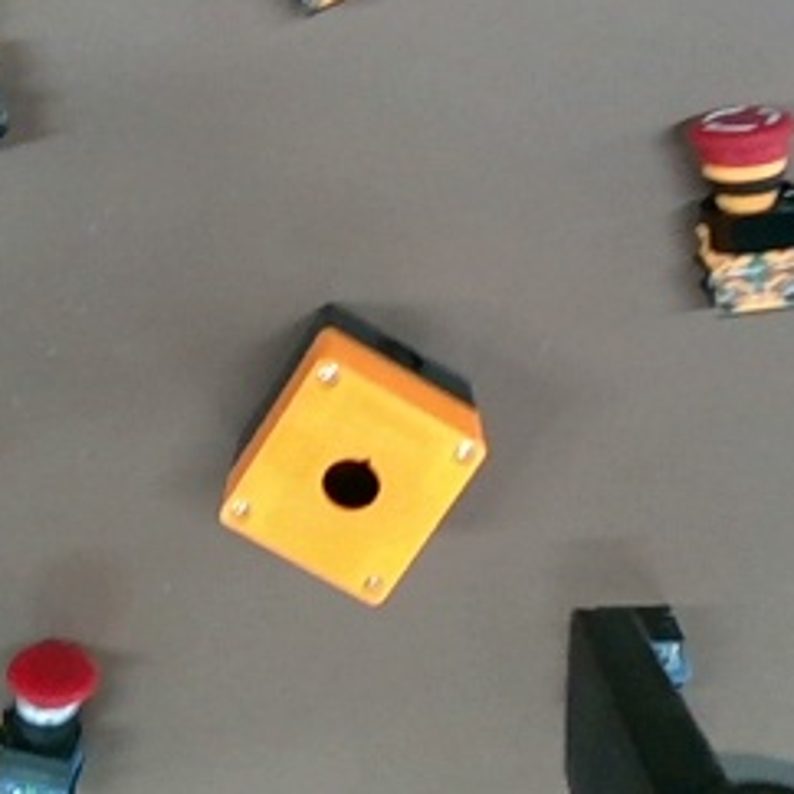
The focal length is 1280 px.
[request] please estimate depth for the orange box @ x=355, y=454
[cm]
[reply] About 46.6 centimetres from the camera.
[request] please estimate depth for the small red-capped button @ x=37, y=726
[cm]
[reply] About 54.8 centimetres from the camera.
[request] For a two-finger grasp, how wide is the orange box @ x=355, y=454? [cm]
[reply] Probably around 7.8 centimetres.
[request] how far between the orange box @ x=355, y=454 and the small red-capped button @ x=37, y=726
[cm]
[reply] Roughly 20.6 centimetres.
